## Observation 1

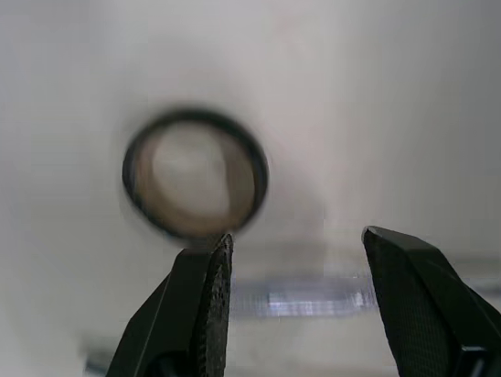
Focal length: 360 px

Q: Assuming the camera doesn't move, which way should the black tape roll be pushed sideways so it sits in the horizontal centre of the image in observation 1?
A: Right
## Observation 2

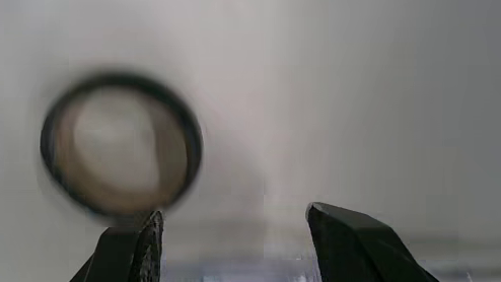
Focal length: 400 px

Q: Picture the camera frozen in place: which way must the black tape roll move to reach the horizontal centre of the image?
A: Right
